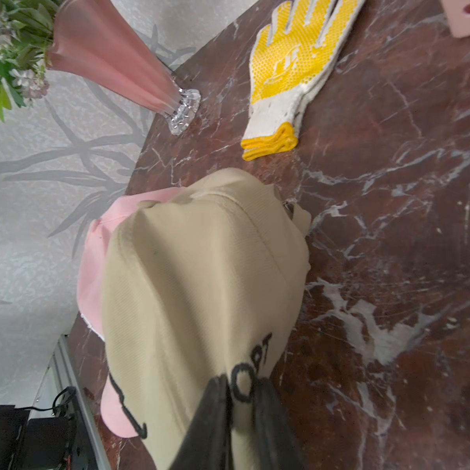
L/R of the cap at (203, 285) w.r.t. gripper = Left.
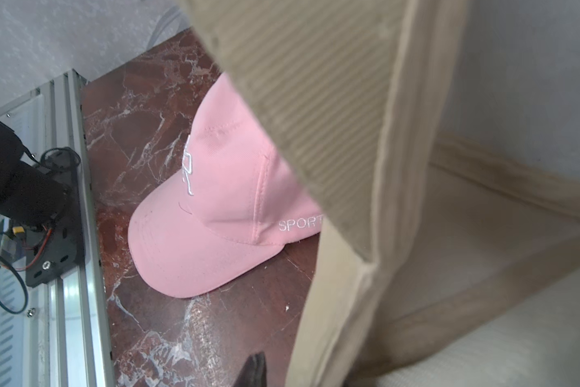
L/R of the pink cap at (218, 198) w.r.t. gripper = Left.
